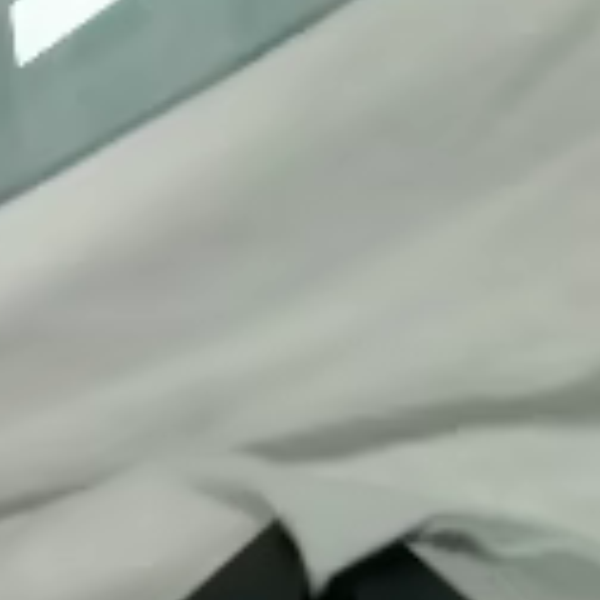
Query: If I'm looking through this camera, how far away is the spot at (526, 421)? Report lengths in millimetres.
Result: 274
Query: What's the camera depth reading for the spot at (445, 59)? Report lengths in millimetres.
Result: 299
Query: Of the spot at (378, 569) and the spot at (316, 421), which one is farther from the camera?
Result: spot at (316, 421)
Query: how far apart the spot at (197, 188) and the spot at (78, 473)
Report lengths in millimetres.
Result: 104
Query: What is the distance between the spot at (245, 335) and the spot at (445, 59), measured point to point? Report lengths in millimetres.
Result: 101
